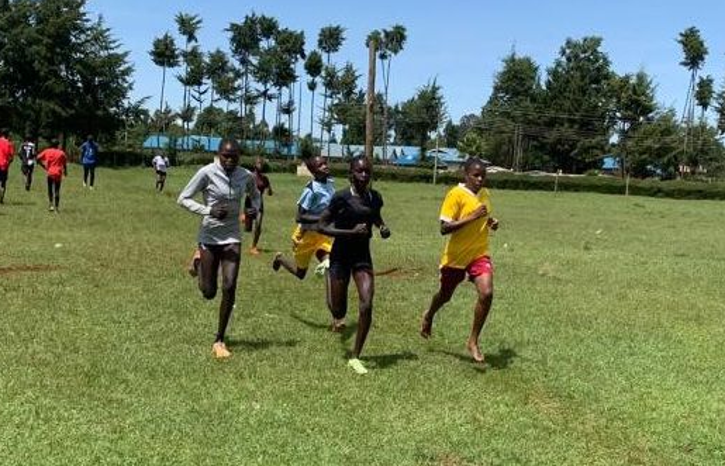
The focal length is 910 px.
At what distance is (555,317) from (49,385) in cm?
655

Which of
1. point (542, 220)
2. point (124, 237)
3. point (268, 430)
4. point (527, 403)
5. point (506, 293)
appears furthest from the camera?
point (542, 220)

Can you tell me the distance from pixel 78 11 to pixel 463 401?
71.2 m

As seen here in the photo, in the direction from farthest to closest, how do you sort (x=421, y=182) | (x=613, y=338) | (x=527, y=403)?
(x=421, y=182) > (x=613, y=338) > (x=527, y=403)

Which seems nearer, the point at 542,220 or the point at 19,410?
the point at 19,410

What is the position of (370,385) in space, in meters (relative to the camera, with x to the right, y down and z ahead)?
(0.07, 1.29, 7.78)

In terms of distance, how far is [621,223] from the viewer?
30.7 m

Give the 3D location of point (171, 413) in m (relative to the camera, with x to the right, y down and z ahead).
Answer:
(-1.40, 1.32, 6.64)

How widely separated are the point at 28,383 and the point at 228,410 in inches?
65.7

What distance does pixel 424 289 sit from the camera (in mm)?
13520

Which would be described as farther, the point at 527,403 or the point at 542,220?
the point at 542,220

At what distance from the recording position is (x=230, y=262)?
862 centimetres

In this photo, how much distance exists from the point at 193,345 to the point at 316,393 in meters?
1.86

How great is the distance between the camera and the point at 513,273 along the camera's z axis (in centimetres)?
1566

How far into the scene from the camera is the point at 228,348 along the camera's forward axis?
8772 millimetres

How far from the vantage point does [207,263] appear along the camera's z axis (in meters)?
8.75

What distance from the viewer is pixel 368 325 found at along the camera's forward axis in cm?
837

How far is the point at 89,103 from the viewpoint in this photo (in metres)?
72.7

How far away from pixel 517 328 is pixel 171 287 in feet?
14.8

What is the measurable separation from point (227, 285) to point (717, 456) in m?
4.34

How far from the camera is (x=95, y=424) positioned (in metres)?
6.26

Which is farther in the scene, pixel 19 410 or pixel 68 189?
pixel 68 189

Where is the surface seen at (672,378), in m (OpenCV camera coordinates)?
(2.86, 1.34, 8.68)
